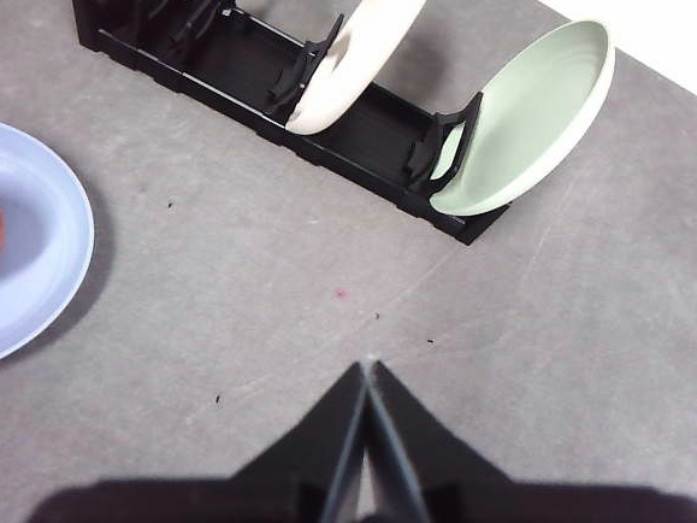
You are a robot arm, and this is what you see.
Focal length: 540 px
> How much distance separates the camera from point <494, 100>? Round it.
54 centimeters.
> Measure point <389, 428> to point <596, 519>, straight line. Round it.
Straight line: 5 centimeters.
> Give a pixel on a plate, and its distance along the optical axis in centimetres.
<29, 254>, 42 centimeters
